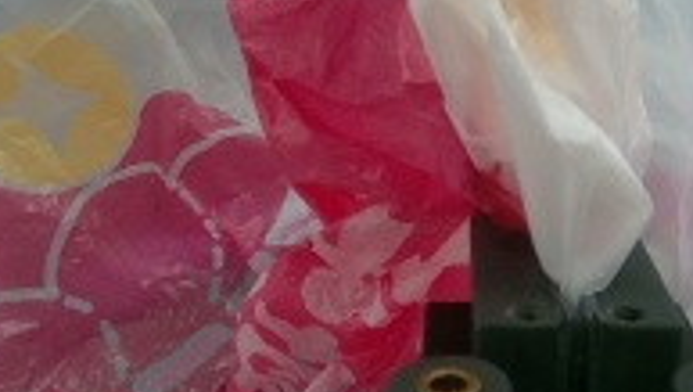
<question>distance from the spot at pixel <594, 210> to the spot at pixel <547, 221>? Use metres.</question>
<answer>0.006</answer>
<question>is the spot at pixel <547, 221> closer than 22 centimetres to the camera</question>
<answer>Yes</answer>
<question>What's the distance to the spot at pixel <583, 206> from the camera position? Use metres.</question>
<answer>0.088</answer>
